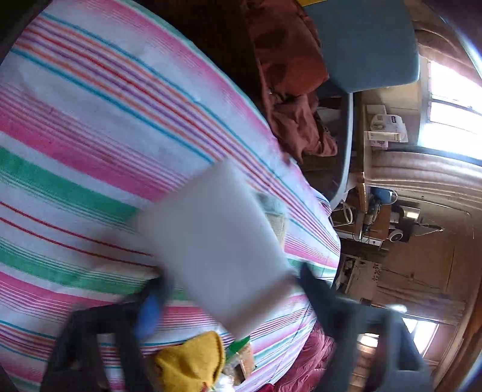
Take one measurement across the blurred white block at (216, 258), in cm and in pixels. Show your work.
Real size ≈ 5.8 cm
Opposite edges: (176, 284), (270, 224)
Apparent size = √((270 - 176)² + (284 - 224)²) = 112 px
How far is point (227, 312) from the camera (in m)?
0.094
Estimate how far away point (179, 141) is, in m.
0.106
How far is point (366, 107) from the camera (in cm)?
74.3
